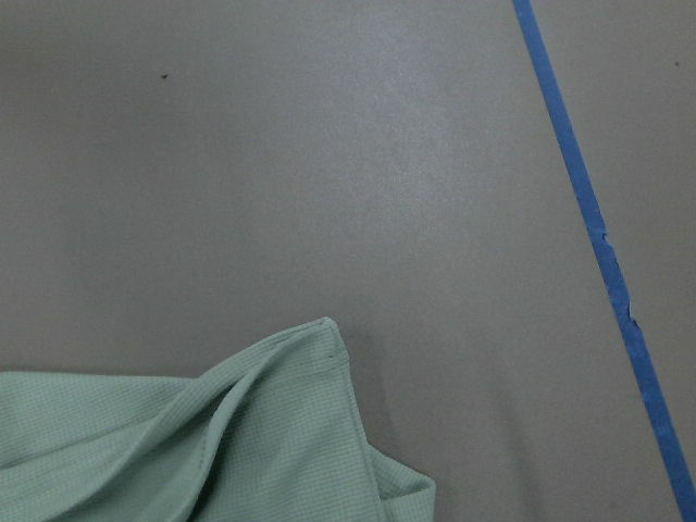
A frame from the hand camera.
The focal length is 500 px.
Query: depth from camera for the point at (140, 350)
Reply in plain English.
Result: 256 millimeters.
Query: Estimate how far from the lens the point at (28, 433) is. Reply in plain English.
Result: Close to 247 millimeters.
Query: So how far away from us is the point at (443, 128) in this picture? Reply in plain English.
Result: Depth: 283 millimeters.
